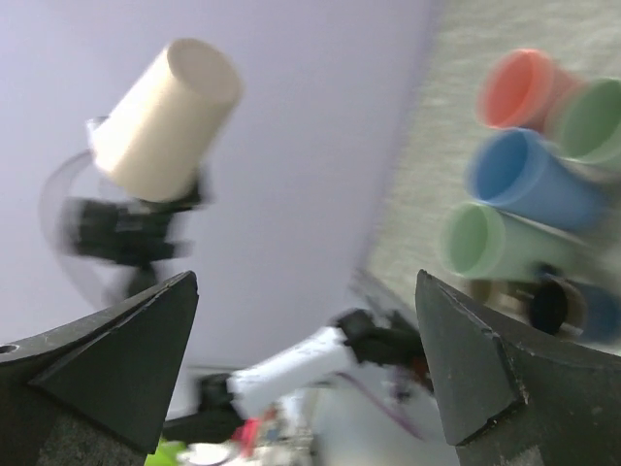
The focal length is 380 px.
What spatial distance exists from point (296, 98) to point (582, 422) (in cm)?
80.9

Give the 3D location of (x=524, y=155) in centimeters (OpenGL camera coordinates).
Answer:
(23.0, 8.3, -42.1)

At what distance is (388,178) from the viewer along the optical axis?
0.897 metres

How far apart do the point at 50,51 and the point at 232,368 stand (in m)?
0.743

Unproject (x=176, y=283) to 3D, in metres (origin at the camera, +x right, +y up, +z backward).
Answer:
(-0.048, -0.018, -0.128)

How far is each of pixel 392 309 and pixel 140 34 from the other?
72.0cm

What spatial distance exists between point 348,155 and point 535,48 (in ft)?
1.327

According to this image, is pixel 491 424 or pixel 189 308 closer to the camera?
pixel 491 424

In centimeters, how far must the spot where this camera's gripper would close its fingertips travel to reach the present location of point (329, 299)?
80.0

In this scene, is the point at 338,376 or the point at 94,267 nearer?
the point at 94,267

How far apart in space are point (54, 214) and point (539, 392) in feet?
2.853

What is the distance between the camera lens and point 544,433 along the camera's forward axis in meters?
0.063

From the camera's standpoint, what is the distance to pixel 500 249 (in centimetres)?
39.2

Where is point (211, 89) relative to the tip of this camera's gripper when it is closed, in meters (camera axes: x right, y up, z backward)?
(-0.080, 0.130, -0.152)

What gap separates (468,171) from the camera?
65.5 cm

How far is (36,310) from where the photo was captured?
76.8 centimetres

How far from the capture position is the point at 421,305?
0.137 m

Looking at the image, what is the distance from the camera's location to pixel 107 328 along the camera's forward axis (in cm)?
8.9

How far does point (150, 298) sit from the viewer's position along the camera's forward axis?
0.111 metres

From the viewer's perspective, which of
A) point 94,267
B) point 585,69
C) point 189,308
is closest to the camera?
point 189,308

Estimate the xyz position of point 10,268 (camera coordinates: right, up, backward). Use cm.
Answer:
(-60.3, -7.4, -73.7)

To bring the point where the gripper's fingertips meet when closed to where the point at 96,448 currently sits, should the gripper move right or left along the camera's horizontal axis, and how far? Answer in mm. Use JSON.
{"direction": "left", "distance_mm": 44}

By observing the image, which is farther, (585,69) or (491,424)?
(585,69)

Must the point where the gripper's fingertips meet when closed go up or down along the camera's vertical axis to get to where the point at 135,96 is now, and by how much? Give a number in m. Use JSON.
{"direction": "up", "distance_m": 0.130}

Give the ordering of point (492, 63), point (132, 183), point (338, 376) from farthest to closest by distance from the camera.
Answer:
point (338, 376)
point (492, 63)
point (132, 183)

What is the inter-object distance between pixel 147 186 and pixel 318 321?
67.3cm

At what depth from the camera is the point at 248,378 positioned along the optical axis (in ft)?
1.990
